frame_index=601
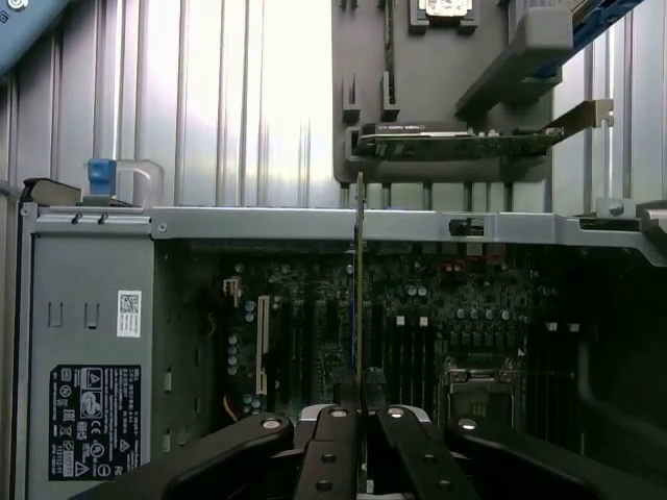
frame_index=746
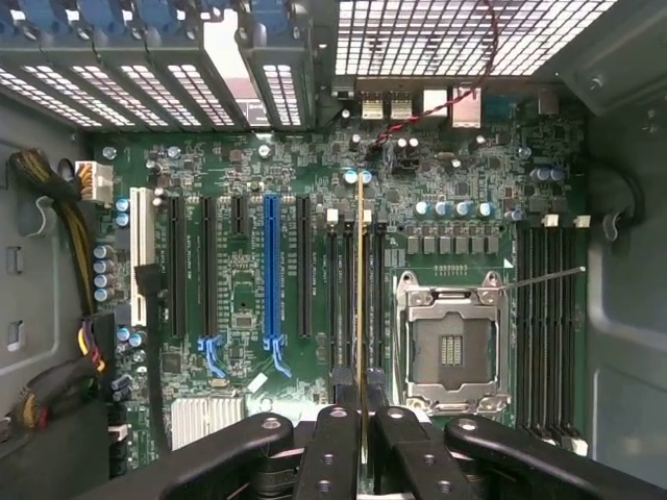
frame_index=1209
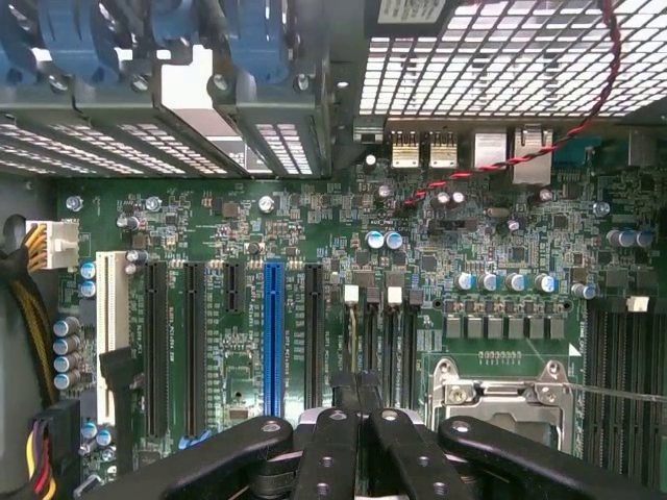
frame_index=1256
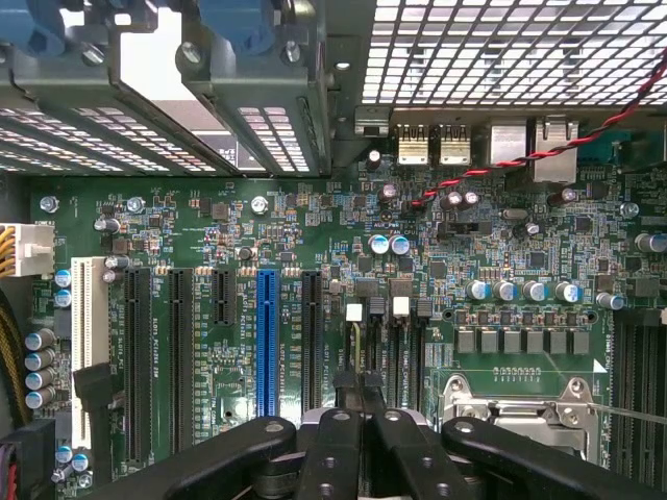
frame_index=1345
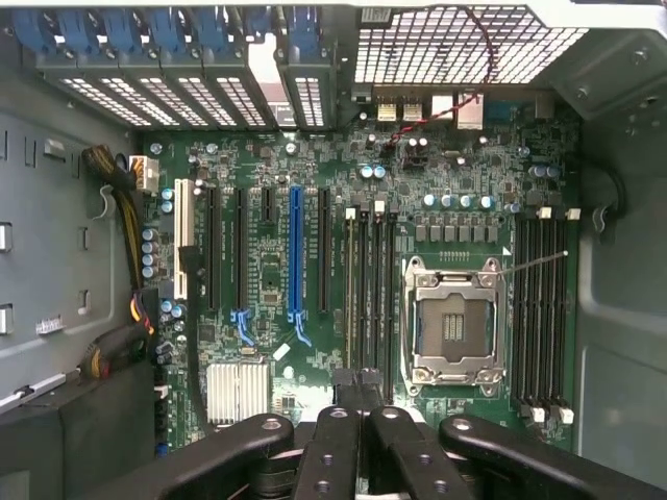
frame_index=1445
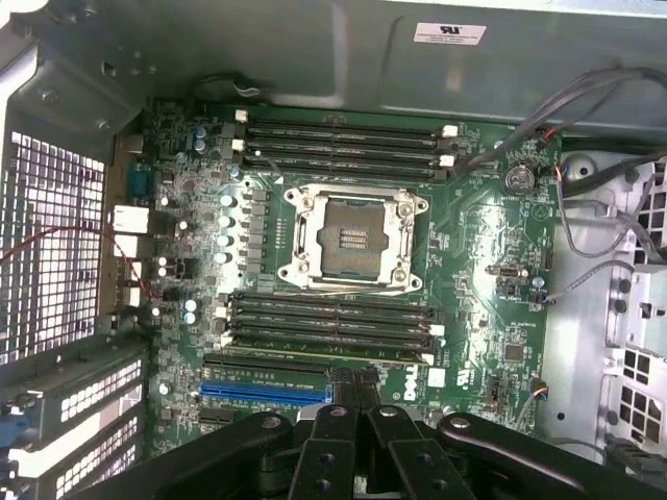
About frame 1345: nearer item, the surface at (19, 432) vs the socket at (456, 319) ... surface at (19, 432)
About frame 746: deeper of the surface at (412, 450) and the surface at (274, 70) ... surface at (274, 70)
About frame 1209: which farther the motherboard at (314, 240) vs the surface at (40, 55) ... motherboard at (314, 240)
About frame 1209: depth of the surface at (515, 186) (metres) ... 0.190
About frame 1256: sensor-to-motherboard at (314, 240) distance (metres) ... 0.191
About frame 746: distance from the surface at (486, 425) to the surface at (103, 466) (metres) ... 0.234
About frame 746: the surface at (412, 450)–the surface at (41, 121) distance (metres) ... 0.251
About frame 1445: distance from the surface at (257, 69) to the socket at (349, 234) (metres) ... 0.123
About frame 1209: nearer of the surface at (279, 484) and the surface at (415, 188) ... surface at (279, 484)
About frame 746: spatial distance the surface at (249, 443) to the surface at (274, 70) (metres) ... 0.148
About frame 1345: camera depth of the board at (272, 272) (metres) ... 0.303
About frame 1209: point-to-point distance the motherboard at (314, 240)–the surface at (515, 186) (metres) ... 0.099
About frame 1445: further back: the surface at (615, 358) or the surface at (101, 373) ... surface at (615, 358)
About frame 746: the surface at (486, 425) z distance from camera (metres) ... 0.101
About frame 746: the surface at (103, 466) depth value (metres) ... 0.237
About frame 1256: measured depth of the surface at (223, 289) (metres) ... 0.185
